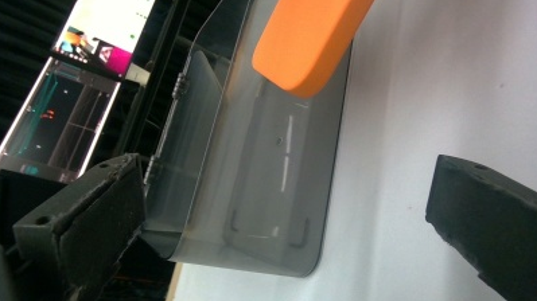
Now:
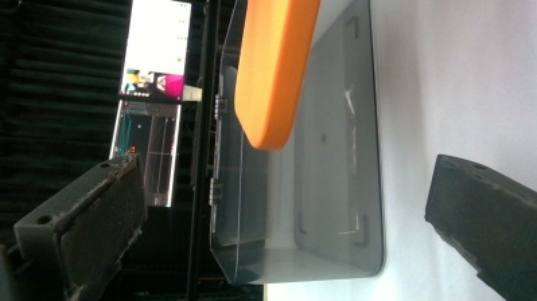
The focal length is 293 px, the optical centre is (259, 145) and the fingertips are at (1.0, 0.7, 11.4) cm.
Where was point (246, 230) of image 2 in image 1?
[175, 217]
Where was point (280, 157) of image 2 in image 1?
[224, 157]
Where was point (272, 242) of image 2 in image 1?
[198, 234]
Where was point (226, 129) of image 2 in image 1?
[180, 112]
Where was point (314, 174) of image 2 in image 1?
[259, 175]
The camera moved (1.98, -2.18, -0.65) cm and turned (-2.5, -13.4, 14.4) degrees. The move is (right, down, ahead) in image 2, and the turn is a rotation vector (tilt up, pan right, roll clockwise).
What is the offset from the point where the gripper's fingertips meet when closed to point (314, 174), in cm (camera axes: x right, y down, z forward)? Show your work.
Same point in image 1: (259, 175)
Lens distortion: small
Without the rotation = (259, 175) rotated by (2.5, 13.4, -14.4) degrees = (334, 153)
Disparity in y = 153 - 174 = -21 px
Pixels from centre = 153 - 145 = 8 px
Depth = (focal length * move down - pixels from centre * move ahead) / disparity = (293 * (-2.18) - 8 * (-0.65)) / (-21) = (-638.74 - (-5.2)) / (-21) = -633.54 / (-21) = 30.2 cm
Right of the camera = (x - centre x) * depth / focal length = (314 - 259) * 30.2 / 293 = 5.7 cm
Down from the camera = (y - centre y) * depth / focal length = (174 - 145) * 30.2 / 293 = 3.0 cm
Offset = (right, down, depth) - fingertips = (5.7, 3.0, 30.2) - (1.0, 0.7, 11.4) = (4.7, 2.3, 18.8) cm
Would closing now pinch that exact spot? no
